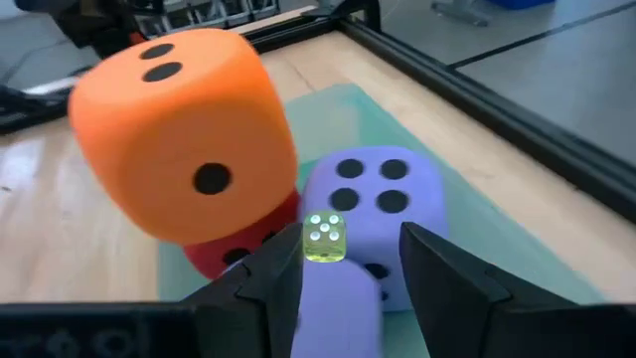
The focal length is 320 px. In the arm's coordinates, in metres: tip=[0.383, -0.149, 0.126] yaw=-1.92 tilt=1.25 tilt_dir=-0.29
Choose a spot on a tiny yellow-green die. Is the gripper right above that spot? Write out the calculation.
Tiny yellow-green die: pixel (325, 239)
Where the gripper would land: (361, 300)
Gap right in the image ≈ -0.008 m
Gap up in the image ≈ -0.003 m
Image right, in the arm's axes = (cos(yaw), sin(yaw)) = (cos(-1.92), sin(-1.92)) = (-0.342, -0.940)
Image up, in the arm's axes = (-sin(yaw), cos(yaw)) = (0.940, -0.342)
Move = gap right * image right + gap up * image up = -0.008 * (-0.342, -0.940) + (-0.003) * (0.940, -0.342) = (0.000, 0.009) m
Target = tip + move = (0.383, -0.149) + (0.000, 0.009) = (0.383, -0.140) m
Length of the move = sqrt(0.000^2 + 0.009^2) = 0.009 m
Lined up (within 0.02 m)? 0.009 < 0.02, so yes
